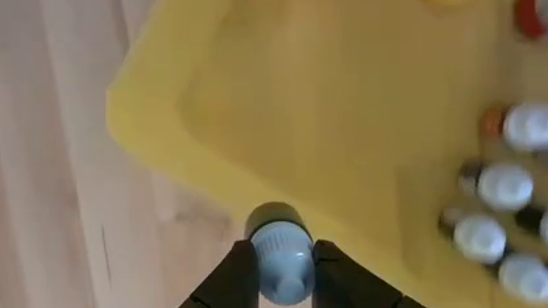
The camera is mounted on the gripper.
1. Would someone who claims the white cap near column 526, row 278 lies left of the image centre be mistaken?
yes
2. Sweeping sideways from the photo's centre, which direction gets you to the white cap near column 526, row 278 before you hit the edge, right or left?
right
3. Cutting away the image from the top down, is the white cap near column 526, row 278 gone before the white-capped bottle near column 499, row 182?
no
